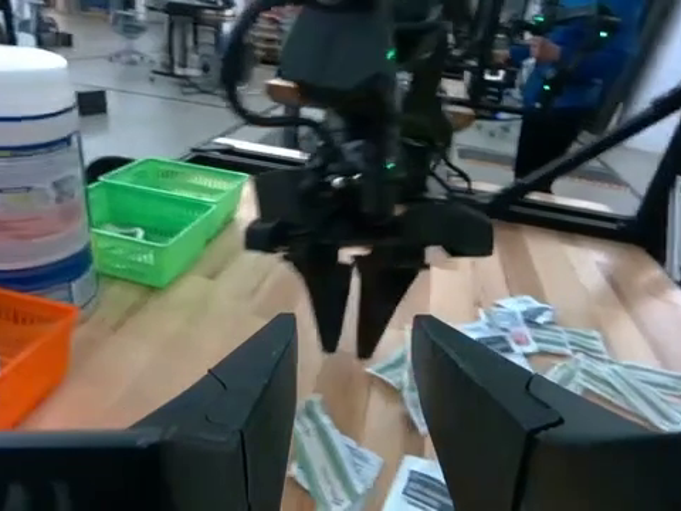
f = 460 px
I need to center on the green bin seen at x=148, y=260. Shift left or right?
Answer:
Left
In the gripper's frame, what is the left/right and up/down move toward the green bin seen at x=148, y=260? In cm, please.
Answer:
Left by 18.0 cm, then down by 9.9 cm
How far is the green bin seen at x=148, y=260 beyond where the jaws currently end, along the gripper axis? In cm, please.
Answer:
32.8 cm
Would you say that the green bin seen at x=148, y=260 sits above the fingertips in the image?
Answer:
Yes
